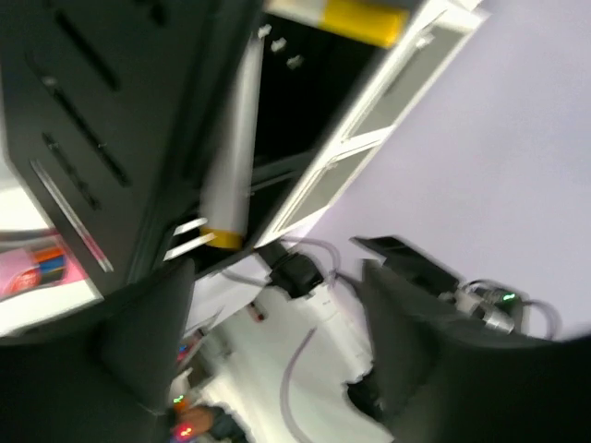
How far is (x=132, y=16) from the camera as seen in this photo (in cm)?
10.1

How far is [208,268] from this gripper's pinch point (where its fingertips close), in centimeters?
9.2

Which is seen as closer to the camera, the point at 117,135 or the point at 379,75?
the point at 117,135

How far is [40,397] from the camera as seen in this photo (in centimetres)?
6.0

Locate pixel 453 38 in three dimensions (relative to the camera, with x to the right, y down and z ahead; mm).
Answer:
(104, -118, 226)

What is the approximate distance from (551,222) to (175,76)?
31.18 inches

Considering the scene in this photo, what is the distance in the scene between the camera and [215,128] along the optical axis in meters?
0.12

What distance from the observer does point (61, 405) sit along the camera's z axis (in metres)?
0.07

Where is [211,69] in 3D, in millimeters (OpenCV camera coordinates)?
(-21, -42, 98)

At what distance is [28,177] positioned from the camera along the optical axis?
0.21 meters

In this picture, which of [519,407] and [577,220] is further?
[577,220]

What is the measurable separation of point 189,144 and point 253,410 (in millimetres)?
2876

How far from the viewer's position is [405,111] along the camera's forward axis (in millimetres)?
270

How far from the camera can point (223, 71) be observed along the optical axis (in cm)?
10.1

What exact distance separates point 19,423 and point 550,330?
932 millimetres

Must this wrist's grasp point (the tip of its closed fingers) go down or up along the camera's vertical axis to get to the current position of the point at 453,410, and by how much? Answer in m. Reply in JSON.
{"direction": "down", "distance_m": 0.017}

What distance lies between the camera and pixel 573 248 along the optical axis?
0.68 metres

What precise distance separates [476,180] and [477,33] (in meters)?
0.27

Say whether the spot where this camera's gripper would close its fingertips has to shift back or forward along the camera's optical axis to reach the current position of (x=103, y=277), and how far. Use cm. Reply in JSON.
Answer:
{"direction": "forward", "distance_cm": 3.4}

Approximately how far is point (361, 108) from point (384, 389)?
0.14 meters

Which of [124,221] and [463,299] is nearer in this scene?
[124,221]

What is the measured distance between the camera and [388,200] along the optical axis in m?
0.87

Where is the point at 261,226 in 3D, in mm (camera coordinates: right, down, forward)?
(-17, 1, 237)

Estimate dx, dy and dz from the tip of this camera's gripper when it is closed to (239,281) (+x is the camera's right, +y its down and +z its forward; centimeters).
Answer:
(-11.9, 12.7, 77.9)

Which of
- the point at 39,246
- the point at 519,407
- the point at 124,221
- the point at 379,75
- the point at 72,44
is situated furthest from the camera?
the point at 39,246

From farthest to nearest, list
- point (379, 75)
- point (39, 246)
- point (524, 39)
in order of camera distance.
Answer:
point (524, 39) > point (39, 246) > point (379, 75)

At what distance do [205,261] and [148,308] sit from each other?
0.419ft
